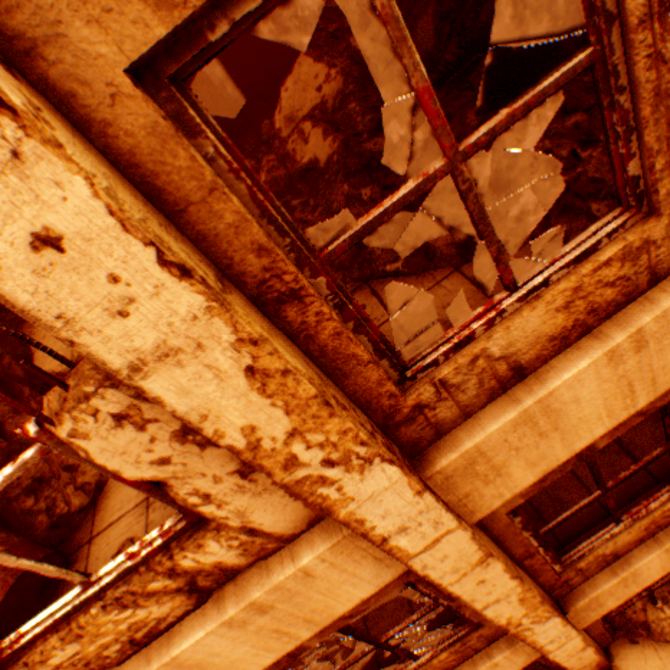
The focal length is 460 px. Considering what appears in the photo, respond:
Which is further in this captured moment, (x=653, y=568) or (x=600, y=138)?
(x=653, y=568)

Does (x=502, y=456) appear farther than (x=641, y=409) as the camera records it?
No

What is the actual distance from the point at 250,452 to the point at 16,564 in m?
1.25

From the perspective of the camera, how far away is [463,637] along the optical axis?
3989 millimetres

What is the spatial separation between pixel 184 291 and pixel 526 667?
6366 millimetres

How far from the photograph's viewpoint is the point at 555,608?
3758 millimetres

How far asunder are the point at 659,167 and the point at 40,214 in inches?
83.6

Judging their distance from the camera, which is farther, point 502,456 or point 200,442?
point 502,456

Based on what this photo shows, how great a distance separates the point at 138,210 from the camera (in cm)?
121

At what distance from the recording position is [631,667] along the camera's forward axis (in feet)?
16.7

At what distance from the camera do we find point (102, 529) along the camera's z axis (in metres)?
3.55

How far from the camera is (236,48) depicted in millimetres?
13722

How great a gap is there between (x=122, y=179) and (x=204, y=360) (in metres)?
0.55

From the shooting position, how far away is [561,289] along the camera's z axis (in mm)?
1984

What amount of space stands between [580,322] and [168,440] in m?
1.90

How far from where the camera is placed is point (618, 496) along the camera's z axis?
434 centimetres

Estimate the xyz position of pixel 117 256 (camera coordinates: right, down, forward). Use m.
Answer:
(-0.54, -0.20, 1.20)

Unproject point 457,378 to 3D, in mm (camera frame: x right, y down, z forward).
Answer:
(577, 204, 2101)

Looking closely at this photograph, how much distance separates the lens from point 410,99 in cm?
367

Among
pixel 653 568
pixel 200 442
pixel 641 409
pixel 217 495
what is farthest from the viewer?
pixel 653 568

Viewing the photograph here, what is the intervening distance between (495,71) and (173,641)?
407 cm

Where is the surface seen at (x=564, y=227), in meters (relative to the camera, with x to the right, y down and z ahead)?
(1.43, -0.67, 2.77)

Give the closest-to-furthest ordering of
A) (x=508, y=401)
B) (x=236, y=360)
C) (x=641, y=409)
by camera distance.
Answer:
(x=236, y=360), (x=508, y=401), (x=641, y=409)
